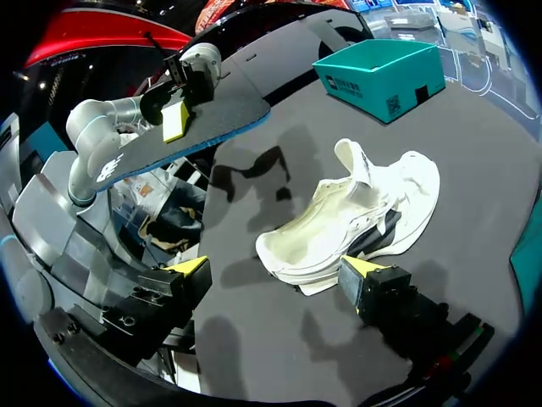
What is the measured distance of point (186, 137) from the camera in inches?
5.36

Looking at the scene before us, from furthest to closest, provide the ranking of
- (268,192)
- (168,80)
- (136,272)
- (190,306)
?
(136,272)
(268,192)
(168,80)
(190,306)

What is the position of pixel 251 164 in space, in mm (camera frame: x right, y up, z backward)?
(-78, 103, -602)

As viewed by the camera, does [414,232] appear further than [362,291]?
Yes

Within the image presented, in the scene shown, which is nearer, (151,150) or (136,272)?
(151,150)

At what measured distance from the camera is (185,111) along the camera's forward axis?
0.497ft

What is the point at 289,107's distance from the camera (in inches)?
29.37

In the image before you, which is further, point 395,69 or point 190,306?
point 395,69

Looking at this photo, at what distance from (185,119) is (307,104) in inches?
24.67

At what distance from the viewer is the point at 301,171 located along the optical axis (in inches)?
16.98

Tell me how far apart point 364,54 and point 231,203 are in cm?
78.6

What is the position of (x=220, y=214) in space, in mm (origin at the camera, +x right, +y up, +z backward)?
(-165, -60, -528)

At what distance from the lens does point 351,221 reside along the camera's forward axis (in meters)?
0.161

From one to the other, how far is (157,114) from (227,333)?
0.402 m

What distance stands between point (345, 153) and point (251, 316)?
11.94 inches

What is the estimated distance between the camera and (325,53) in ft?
6.326

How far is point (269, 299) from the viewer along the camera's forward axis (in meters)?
0.275

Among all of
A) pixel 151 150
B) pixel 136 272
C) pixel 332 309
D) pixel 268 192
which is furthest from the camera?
pixel 136 272

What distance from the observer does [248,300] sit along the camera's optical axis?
296mm

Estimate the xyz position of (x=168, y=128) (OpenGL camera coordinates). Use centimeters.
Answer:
(-9.9, 6.2, -13.9)

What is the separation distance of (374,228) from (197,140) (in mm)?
198

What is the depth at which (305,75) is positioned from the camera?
2139mm

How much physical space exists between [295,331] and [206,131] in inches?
11.30
